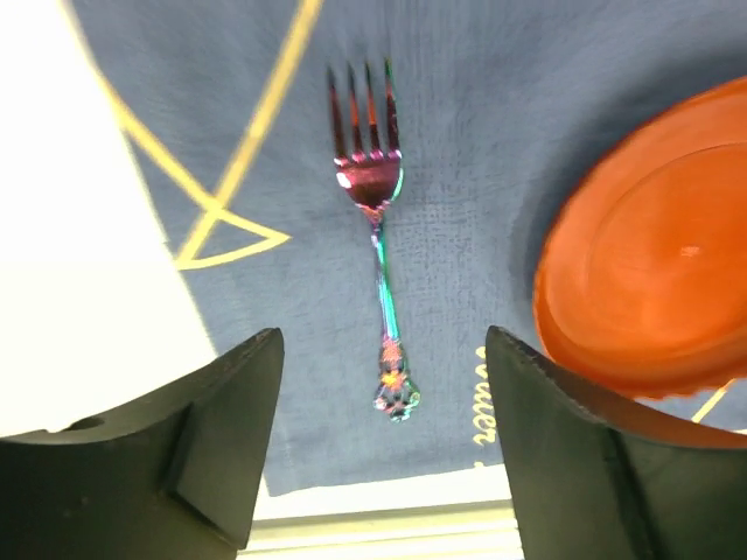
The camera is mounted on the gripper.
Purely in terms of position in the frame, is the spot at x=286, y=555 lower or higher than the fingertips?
Lower
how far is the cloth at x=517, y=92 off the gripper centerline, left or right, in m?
Right: 0.052 meters
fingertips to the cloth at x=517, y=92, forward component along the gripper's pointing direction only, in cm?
Roughly 8.8 centimeters
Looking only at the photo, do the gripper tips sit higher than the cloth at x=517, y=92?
No
